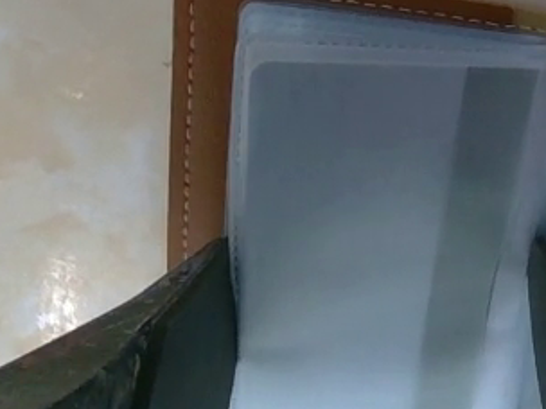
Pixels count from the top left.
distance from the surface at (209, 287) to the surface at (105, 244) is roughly 0.056 meters
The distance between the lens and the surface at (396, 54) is 0.127 meters.
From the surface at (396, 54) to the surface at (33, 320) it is 0.107 meters.
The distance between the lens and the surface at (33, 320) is 0.187 meters.
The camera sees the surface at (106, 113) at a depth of 0.157 meters.
